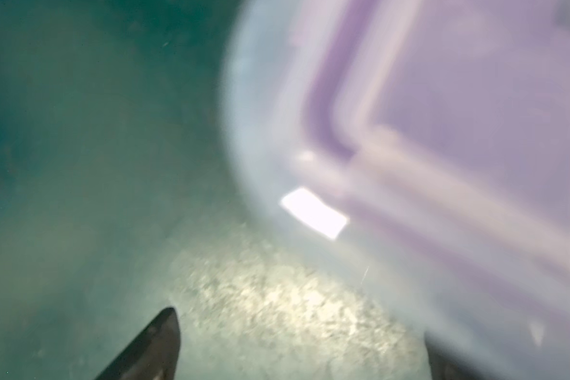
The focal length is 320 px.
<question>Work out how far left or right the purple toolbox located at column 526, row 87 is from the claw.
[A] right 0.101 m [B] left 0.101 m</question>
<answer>[A]</answer>
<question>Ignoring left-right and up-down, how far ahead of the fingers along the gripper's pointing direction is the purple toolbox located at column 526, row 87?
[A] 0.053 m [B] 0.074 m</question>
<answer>[B]</answer>
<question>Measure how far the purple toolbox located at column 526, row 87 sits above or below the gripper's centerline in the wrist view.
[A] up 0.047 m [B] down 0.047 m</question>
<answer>[A]</answer>
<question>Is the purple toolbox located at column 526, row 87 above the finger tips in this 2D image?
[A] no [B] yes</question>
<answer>[B]</answer>
